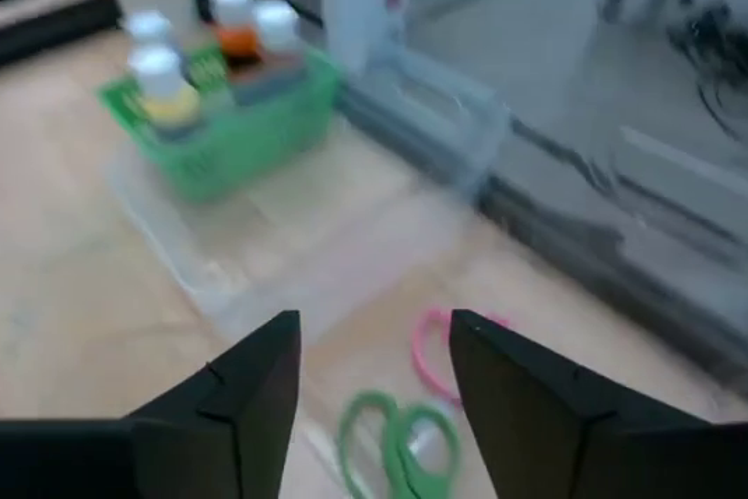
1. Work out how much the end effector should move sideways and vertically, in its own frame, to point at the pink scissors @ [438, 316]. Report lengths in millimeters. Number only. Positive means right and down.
49, 68
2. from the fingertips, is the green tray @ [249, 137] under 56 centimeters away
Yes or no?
yes
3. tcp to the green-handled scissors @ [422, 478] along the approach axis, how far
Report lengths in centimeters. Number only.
5
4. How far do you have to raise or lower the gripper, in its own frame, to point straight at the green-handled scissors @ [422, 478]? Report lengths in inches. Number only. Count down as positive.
4
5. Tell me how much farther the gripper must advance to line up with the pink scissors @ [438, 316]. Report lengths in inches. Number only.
5
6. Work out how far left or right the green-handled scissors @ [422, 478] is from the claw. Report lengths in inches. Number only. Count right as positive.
1
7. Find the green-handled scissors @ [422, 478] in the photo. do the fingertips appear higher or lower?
higher
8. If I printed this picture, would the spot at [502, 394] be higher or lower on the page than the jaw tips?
lower
